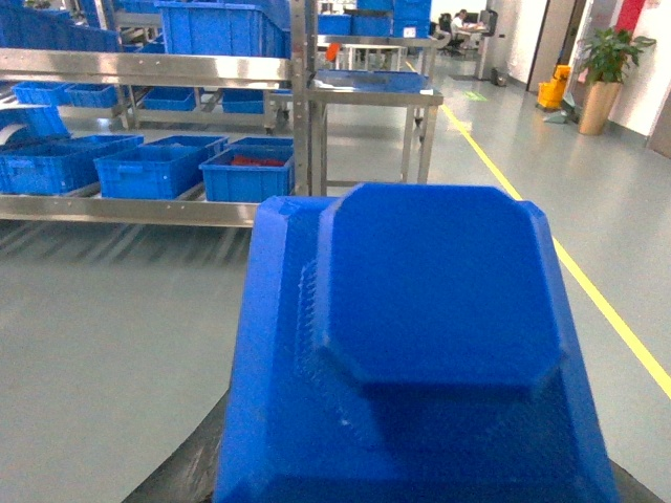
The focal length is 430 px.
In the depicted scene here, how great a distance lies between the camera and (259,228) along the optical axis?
69mm

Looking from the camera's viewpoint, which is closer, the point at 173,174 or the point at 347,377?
the point at 347,377

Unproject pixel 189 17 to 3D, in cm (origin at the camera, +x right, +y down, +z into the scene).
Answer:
(-52.1, -81.3, 139.7)

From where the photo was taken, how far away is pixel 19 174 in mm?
1763

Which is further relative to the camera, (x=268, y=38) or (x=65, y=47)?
(x=65, y=47)

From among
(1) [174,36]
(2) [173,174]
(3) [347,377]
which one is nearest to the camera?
(3) [347,377]

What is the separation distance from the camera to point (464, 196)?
6.4 centimetres

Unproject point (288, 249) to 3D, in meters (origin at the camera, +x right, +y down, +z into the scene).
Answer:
(-0.009, -0.002, 0.067)

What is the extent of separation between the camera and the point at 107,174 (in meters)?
1.742

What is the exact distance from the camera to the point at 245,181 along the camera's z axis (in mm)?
1719

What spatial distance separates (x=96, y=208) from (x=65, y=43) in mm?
730

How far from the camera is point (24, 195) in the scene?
1.761 metres

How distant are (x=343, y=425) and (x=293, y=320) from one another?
17 millimetres

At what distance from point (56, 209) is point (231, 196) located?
0.729 meters

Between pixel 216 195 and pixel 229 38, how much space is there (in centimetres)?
59.7

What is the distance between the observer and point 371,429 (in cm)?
6.1

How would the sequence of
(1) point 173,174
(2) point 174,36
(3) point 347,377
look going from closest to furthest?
(3) point 347,377 < (2) point 174,36 < (1) point 173,174

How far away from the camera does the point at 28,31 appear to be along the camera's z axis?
1584 millimetres

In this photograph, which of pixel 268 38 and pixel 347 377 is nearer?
pixel 347 377

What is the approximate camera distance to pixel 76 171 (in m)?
1.851

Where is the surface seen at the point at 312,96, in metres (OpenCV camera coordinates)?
(-0.133, -0.657, 1.683)

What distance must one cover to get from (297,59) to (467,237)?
1.678 metres

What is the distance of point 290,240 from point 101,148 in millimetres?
2352
